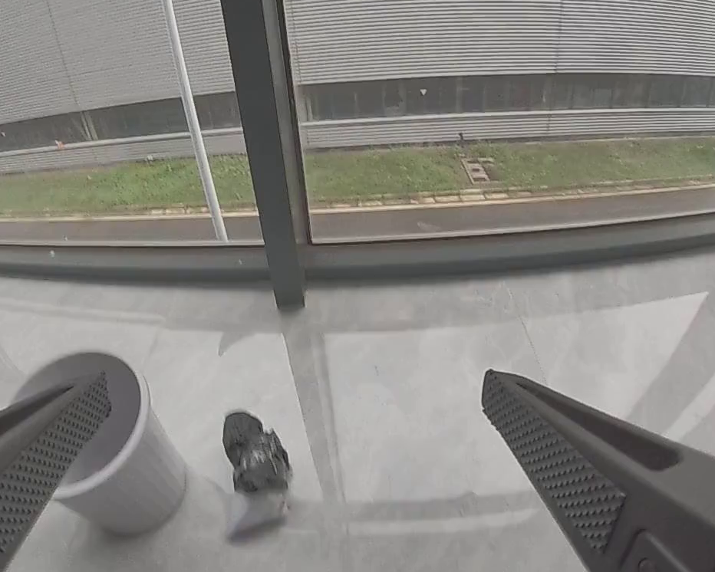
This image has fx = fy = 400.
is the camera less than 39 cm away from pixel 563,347 No
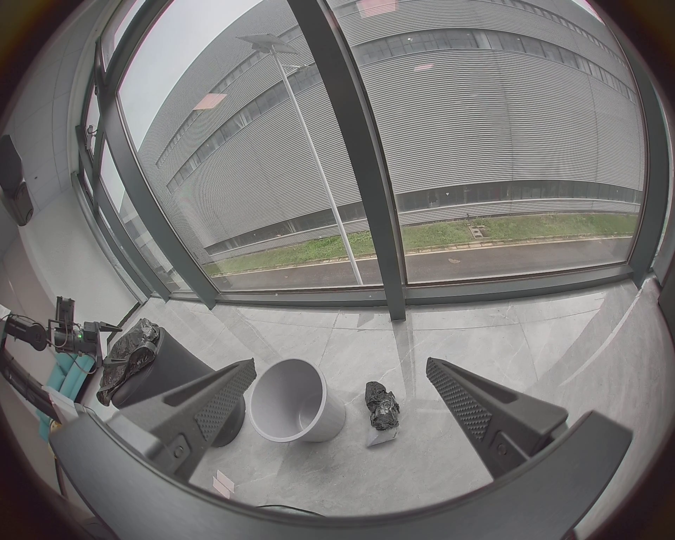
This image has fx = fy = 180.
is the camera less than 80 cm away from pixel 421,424 Yes
